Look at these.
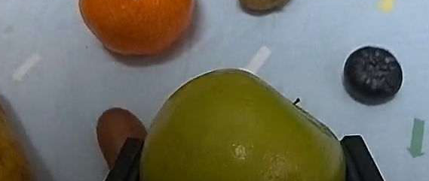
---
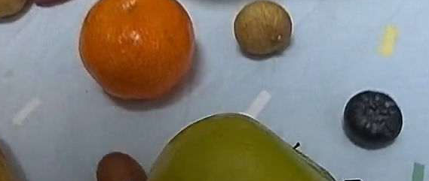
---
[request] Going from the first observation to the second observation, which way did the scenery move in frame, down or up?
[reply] down
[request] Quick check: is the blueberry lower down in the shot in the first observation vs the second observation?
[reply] no
